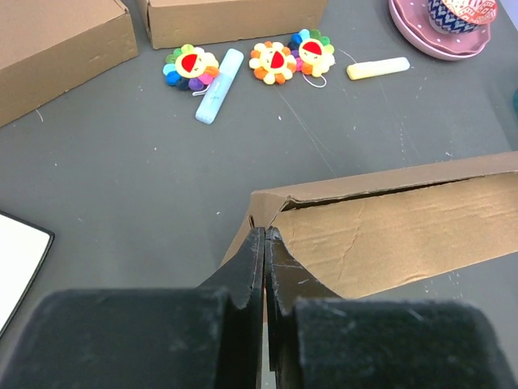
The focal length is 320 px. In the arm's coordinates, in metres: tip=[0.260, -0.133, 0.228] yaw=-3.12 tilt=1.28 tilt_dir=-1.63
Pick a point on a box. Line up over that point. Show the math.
Box: at (175, 23)
Going straight down, the gripper lands at: (216, 288)
Offset right in the picture: about -0.078 m
Offset up in the picture: about 0.311 m
Picture right, in the arm's axes = (cos(yaw), sin(yaw)) = (cos(-3.12), sin(-3.12)) = (-1.000, -0.022)
Picture up, in the arm's axes = (-sin(yaw), cos(yaw)) = (0.022, -1.000)
Move = offset right * picture right + offset up * picture up = -0.078 * (-1.000, -0.022) + 0.311 * (0.022, -1.000) = (0.085, -0.309) m
Target = tip + move = (0.260, -0.133) + (0.085, -0.309) = (0.345, -0.442) m
Length of the move = sqrt(0.085^2 + (-0.309)^2) = 0.320 m
Lined up before moving (within 0.02 m)? 0.320 >= 0.02, so no
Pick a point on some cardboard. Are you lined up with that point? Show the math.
Cardboard: at (371, 234)
Going straight down, the gripper lands at: (216, 288)
Offset right in the picture: about 0.074 m
Offset up in the picture: about 0.013 m
Picture right, in the arm's axes = (cos(yaw), sin(yaw)) = (cos(-3.12), sin(-3.12)) = (-1.000, -0.022)
Picture up, in the arm's axes = (-sin(yaw), cos(yaw)) = (0.022, -1.000)
Move = offset right * picture right + offset up * picture up = 0.074 * (-1.000, -0.022) + 0.013 * (0.022, -1.000) = (-0.074, -0.015) m
Target = tip + move = (0.260, -0.133) + (-0.074, -0.015) = (0.186, -0.148) m
Length of the move = sqrt((-0.074)^2 + (-0.015)^2) = 0.076 m
Lined up (within 0.02 m)? 0.076 >= 0.02, so no
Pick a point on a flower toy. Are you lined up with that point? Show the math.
Flower toy: at (191, 68)
Going straight down, the gripper lands at: (216, 288)
Offset right in the picture: about -0.052 m
Offset up in the picture: about 0.264 m
Picture right, in the arm's axes = (cos(yaw), sin(yaw)) = (cos(-3.12), sin(-3.12)) = (-1.000, -0.022)
Picture up, in the arm's axes = (-sin(yaw), cos(yaw)) = (0.022, -1.000)
Move = offset right * picture right + offset up * picture up = -0.052 * (-1.000, -0.022) + 0.264 * (0.022, -1.000) = (0.058, -0.263) m
Target = tip + move = (0.260, -0.133) + (0.058, -0.263) = (0.318, -0.396) m
Length of the move = sqrt(0.058^2 + (-0.263)^2) = 0.269 m
Lined up (within 0.02 m)? 0.269 >= 0.02, so no
